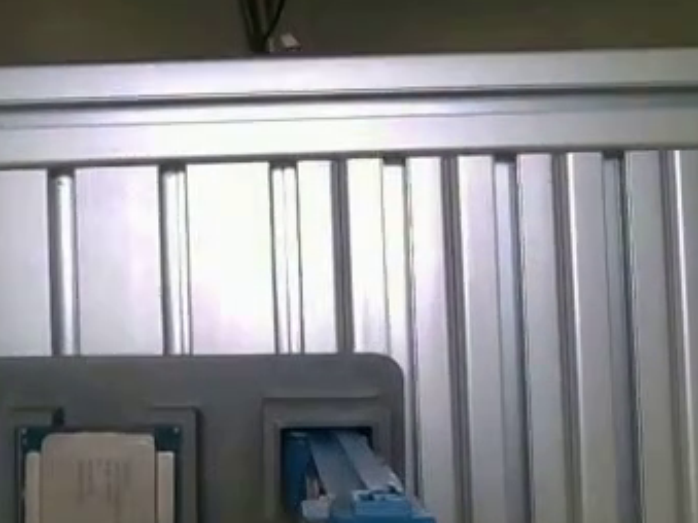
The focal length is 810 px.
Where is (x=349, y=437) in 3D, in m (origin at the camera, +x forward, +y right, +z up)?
(0.234, 0.000, -0.051)

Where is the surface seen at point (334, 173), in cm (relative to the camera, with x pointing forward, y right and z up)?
(29.1, -0.5, 3.1)

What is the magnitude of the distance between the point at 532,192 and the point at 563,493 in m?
0.108

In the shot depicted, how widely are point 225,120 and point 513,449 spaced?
0.510 ft

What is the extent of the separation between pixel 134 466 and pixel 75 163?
0.356ft

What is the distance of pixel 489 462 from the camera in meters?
0.285

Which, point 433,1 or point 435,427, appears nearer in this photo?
point 435,427

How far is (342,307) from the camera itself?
28.6 cm

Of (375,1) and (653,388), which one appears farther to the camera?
(375,1)

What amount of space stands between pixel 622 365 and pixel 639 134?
0.084 meters

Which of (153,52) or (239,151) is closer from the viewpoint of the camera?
(239,151)

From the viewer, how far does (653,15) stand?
3.821 feet

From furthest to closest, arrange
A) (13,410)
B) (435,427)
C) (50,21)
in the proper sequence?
(50,21)
(435,427)
(13,410)

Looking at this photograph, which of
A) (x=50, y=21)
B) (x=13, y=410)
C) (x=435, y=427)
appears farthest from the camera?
(x=50, y=21)

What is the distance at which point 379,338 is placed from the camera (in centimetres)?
28.6

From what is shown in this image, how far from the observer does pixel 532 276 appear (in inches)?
11.51

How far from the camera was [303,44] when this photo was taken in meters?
1.118

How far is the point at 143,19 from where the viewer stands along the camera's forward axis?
3.671 feet

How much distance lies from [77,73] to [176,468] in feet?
0.466

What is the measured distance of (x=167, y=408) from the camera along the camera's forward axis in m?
0.267

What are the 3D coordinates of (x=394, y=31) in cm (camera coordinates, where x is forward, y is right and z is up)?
(112.8, 6.1, 31.5)

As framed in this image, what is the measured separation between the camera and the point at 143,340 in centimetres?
28.0

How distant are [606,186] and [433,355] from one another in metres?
0.088
